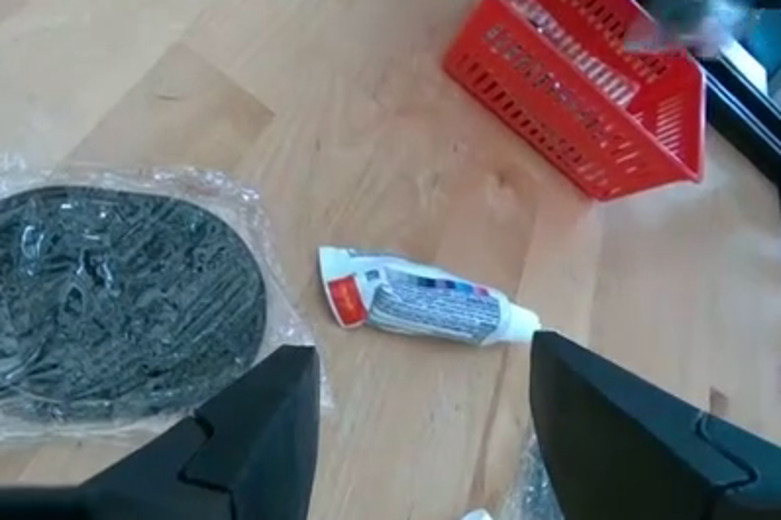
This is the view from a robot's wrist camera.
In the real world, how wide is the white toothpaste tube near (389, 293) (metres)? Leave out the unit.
0.027
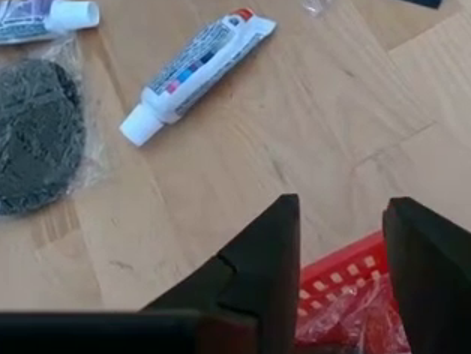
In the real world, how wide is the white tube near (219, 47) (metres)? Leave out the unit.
0.025
